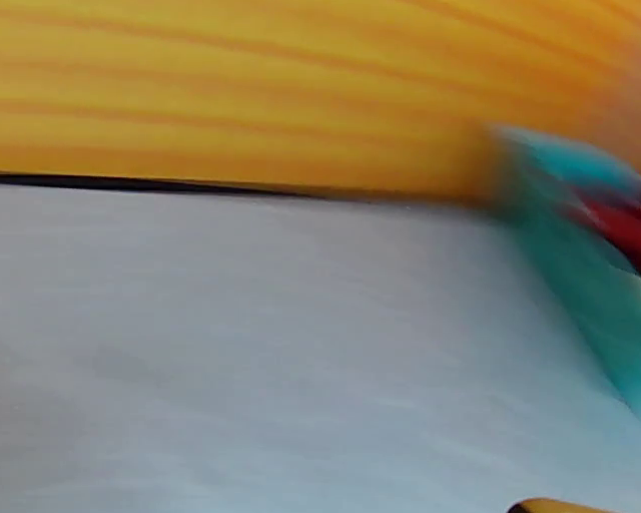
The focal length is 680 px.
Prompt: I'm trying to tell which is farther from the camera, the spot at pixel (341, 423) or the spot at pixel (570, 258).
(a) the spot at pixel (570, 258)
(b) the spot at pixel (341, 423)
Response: a

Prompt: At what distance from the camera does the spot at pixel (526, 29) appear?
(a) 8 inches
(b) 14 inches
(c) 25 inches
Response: c

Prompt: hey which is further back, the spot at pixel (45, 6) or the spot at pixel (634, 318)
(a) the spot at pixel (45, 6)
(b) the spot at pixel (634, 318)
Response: b

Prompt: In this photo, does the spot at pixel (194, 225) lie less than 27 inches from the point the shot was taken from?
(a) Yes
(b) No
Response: a

